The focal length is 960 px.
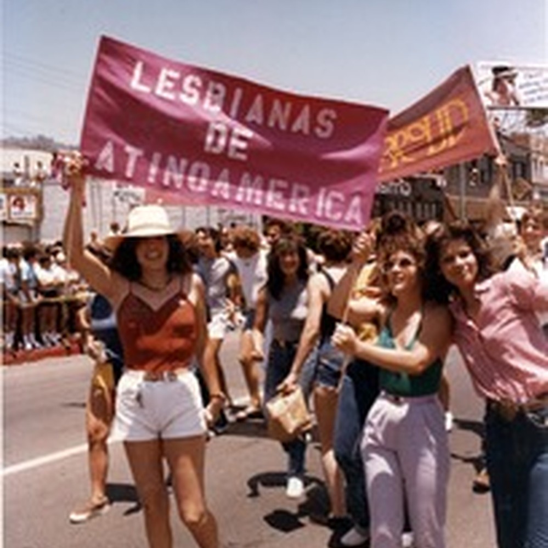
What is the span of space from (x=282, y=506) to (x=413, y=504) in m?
2.18

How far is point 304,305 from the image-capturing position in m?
6.21

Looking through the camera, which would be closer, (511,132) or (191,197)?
(191,197)

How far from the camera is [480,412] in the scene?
29.4 ft

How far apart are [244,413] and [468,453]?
2.26 metres

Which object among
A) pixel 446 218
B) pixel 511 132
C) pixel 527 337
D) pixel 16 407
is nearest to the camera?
pixel 527 337

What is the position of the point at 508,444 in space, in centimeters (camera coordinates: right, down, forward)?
(88, 64, 361)

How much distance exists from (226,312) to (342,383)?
11.7ft

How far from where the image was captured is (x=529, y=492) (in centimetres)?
356

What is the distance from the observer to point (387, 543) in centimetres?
390

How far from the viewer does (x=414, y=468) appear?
3.85m

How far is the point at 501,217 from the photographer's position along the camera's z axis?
17.5 ft

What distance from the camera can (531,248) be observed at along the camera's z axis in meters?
5.88

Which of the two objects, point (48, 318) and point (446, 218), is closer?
point (446, 218)

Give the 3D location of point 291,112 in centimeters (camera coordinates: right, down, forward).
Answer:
(9, -83, 496)

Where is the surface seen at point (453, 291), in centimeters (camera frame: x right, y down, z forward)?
(73, 7, 391)

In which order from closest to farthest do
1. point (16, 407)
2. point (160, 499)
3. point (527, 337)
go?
point (527, 337) → point (160, 499) → point (16, 407)

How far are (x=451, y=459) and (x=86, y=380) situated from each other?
240 inches

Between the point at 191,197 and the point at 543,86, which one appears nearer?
the point at 191,197

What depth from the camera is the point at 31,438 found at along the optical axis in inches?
324

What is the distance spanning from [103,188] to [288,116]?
104ft

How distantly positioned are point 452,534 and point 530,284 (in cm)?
222

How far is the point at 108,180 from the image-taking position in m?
4.52
